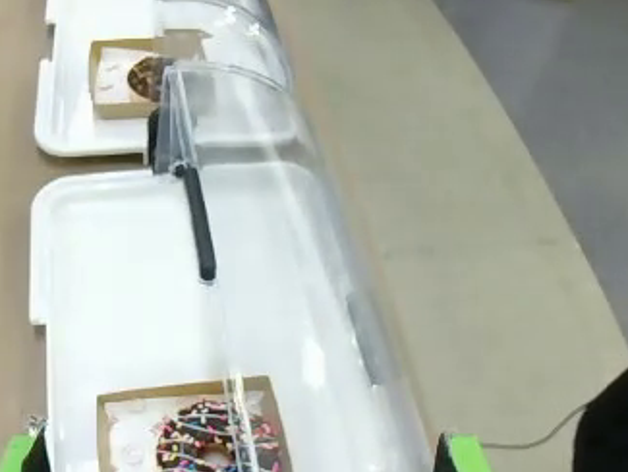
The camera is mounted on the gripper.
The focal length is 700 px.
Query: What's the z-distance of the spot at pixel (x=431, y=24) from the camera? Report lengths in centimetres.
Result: around 275 centimetres
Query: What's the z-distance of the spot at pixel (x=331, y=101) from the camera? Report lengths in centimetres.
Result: around 230 centimetres
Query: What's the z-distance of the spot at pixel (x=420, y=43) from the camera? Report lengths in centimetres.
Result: around 263 centimetres
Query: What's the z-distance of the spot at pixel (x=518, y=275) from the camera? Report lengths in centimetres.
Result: around 196 centimetres
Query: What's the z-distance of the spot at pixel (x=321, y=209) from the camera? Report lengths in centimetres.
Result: around 57 centimetres
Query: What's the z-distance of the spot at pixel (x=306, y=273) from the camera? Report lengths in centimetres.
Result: around 50 centimetres
